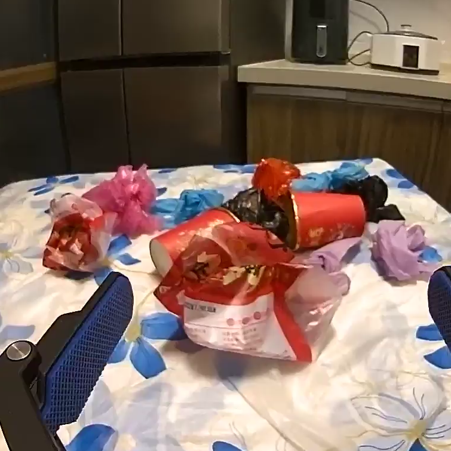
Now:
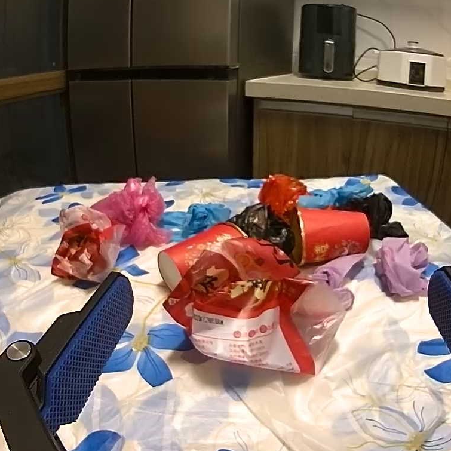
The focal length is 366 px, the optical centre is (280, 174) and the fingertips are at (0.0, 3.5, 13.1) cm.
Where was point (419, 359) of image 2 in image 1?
[418, 344]
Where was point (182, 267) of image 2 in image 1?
[173, 254]
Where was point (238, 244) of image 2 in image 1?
[230, 228]
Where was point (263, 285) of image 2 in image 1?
[256, 270]
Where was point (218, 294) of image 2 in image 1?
[210, 280]
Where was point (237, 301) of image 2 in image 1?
[230, 288]
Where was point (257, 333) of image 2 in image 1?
[251, 320]
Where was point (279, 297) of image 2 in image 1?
[272, 283]
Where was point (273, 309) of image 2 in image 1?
[267, 295]
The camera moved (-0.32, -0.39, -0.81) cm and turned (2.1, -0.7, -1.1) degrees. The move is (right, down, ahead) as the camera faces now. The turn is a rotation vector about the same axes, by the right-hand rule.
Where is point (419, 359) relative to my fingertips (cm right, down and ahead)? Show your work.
Match in image 1: (418, 344)
Lens distortion: too large to triangulate
Estimated depth ≈ 28.8 cm
Right of the camera ≈ 12.8 cm
Down from the camera ≈ 17.0 cm
Offset = (right, down, depth) - fingertips = (12.8, 17.0, 28.8) - (0.0, 3.5, 13.1) = (12.8, 13.5, 15.7) cm
Is that point where the fingertips would close? no
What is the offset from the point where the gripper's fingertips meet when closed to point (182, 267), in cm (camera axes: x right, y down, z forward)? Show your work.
Match in image 1: (173, 254)
Lens distortion: small
With the camera's turn undone = (173, 254) rotated by (-2.1, 0.7, 1.1) degrees = (175, 266)
Disparity in x = 175 - 182 = -7 px, too small to triangulate
Estimated depth ≈ 33.4 cm
Right of the camera ≈ -9.5 cm
Down from the camera ≈ 9.0 cm
Offset = (right, down, depth) - fingertips = (-9.5, 9.0, 33.4) - (0.0, 3.5, 13.1) = (-9.5, 5.5, 20.3) cm
Is that point where the fingertips would close? no
